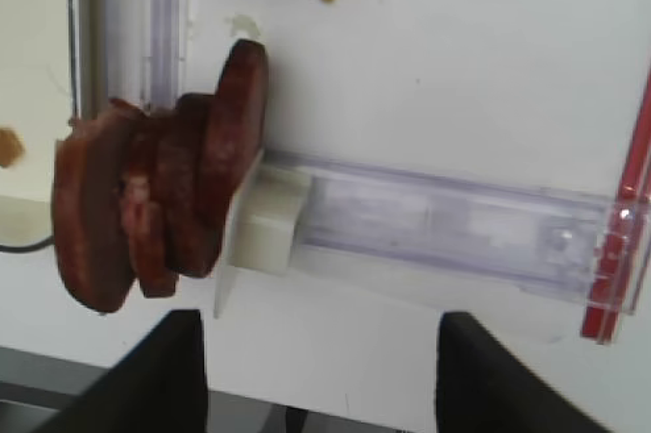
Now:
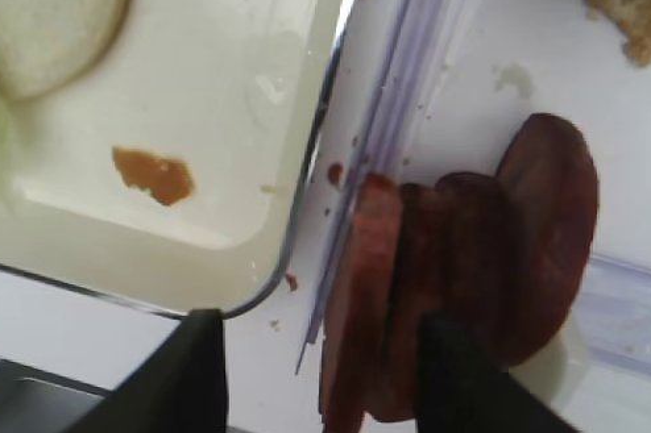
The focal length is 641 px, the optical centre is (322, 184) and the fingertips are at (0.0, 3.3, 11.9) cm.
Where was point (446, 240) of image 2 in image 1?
[158, 135]
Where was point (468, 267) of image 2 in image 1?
[168, 149]
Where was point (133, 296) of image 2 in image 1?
out of view
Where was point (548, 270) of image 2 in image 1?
[216, 139]
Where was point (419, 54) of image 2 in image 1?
[166, 17]
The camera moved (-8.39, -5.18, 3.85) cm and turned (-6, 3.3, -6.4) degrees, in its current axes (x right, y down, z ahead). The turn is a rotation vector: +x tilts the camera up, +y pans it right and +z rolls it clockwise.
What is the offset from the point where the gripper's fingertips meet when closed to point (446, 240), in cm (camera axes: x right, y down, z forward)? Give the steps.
In image 1: (158, 135)
Lens distortion: small
Corrected for the turn = (158, 135) rotated by (6, -3.3, 6.4) degrees = (126, 45)
Disparity in x = 126 - 446 = -320 px
Pixels from centre = 126 - 322 = -196 px
Depth = (focal length * move right - pixels from centre * move ahead) / disparity = (641 * (-8.39) - (-196) * 3.85) / (-320) = (-5377.99 - (-754.6)) / (-320) = -4623.39 / (-320) = 14.4 cm
Right of the camera = (x - centre x) * depth / focal length = (446 - 322) * 14.4 / 641 = 2.8 cm
Down from the camera = (y - centre y) * depth / focal length = (240 - 184) * 14.4 / 641 = 1.3 cm
Offset = (right, down, depth) - fingertips = (2.8, 1.3, 14.4) - (0.0, 3.3, 11.9) = (2.8, -2.0, 2.5) cm
Between the fingers? no
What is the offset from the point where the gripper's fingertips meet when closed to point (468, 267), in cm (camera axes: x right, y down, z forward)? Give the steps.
In image 1: (168, 149)
Lens distortion: small
Corrected for the turn = (168, 149) rotated by (6, -3.3, 6.4) degrees = (135, 60)
Disparity in x = 135 - 468 = -333 px
Pixels from centre = 135 - 322 = -187 px
Depth = (focal length * move right - pixels from centre * move ahead) / disparity = (641 * (-8.39) - (-187) * 3.85) / (-333) = (-5377.99 - (-719.95)) / (-333) = -4658.04 / (-333) = 14.0 cm
Right of the camera = (x - centre x) * depth / focal length = (468 - 322) * 14.0 / 641 = 3.2 cm
Down from the camera = (y - centre y) * depth / focal length = (267 - 184) * 14.0 / 641 = 1.8 cm
Offset = (right, down, depth) - fingertips = (3.2, 1.8, 14.0) - (0.0, 3.3, 11.9) = (3.2, -1.5, 2.1) cm
Between the fingers? no
